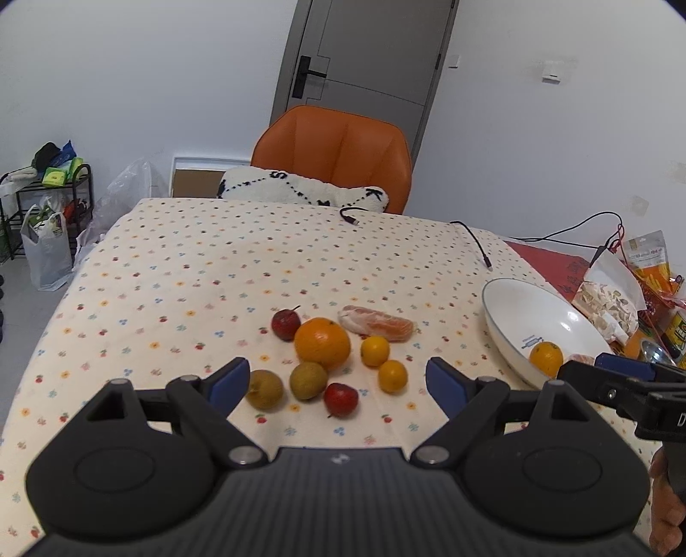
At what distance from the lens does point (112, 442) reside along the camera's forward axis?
0.052 m

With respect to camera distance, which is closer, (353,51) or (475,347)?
(475,347)

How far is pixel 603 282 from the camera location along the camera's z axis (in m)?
0.416

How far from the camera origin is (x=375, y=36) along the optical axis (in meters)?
1.298

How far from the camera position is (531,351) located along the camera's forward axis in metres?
0.282

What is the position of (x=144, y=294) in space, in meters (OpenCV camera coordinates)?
(-0.182, 0.008, 0.258)

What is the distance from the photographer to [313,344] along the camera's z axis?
8.82 inches

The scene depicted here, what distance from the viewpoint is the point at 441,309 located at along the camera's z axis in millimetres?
350

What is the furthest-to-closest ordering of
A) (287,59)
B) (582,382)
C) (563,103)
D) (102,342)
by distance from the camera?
(287,59)
(563,103)
(102,342)
(582,382)

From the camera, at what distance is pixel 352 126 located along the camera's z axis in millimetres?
902

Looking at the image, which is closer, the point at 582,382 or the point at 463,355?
the point at 582,382

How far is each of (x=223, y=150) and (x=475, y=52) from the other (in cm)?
142.2

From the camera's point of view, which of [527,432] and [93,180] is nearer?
[527,432]

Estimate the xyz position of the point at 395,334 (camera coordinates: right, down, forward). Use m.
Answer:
(0.050, 0.043, 0.279)

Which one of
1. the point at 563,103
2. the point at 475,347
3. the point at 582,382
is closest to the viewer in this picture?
the point at 582,382

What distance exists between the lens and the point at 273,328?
25.5cm

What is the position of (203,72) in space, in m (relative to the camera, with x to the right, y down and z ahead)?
(-0.674, -1.056, 1.204)

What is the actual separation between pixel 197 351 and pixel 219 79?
5.130ft

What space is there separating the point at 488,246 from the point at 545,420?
58.7 cm

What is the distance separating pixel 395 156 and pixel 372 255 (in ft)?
1.846

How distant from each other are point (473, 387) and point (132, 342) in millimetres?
238

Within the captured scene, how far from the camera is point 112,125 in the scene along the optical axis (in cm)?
117.8

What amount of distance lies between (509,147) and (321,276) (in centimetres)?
119.8
